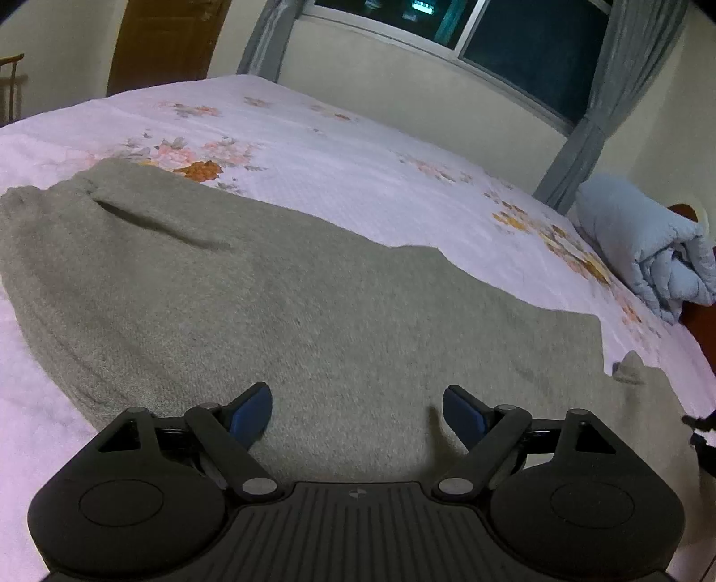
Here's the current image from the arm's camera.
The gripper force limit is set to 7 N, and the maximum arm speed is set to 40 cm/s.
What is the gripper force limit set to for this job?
The gripper force limit is set to 7 N.
Which is further off, the floral bed sheet at (349, 178) or point (214, 447)?
the floral bed sheet at (349, 178)
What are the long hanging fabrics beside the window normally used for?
Blocking light and providing privacy
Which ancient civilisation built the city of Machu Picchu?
The Inca civilisation
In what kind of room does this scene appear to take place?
The scene appears to take place in a bedroom.
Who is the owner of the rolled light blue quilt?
The photo does not show who owns the quilt.
